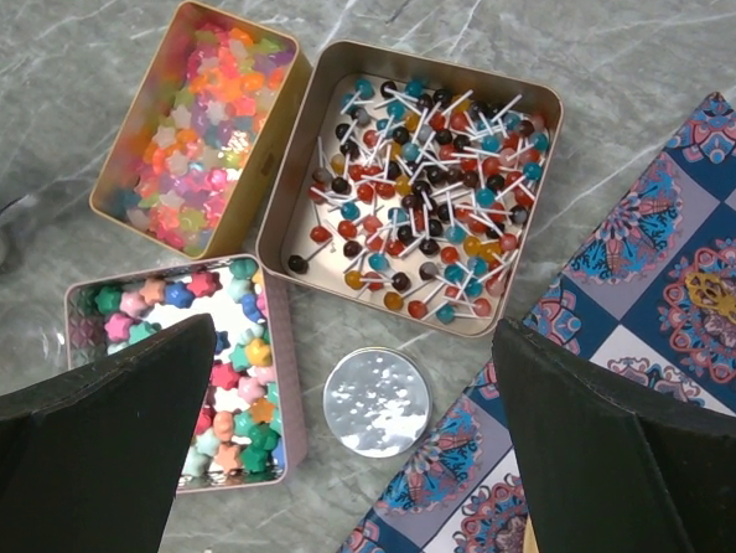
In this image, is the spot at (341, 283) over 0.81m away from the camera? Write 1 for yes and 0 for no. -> 0
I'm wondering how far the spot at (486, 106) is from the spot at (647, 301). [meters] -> 0.193
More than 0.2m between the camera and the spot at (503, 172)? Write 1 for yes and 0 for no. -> 1
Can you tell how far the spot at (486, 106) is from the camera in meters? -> 0.381
